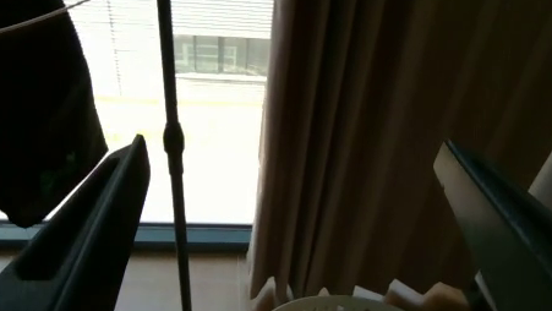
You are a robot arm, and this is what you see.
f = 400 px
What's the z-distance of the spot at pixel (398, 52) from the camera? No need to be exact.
83 cm
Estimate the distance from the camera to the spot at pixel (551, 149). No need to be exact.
100 cm
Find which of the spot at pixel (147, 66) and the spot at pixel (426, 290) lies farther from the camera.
the spot at pixel (426, 290)
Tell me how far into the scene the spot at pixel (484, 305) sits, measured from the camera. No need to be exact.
123 cm
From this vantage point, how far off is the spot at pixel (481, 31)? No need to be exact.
83 cm
